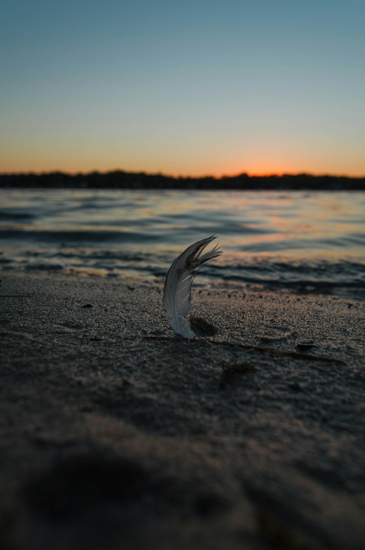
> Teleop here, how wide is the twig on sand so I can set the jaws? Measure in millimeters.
4 millimetres
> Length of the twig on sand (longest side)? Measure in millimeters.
153 millimetres
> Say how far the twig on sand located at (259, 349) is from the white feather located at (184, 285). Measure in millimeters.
83 millimetres
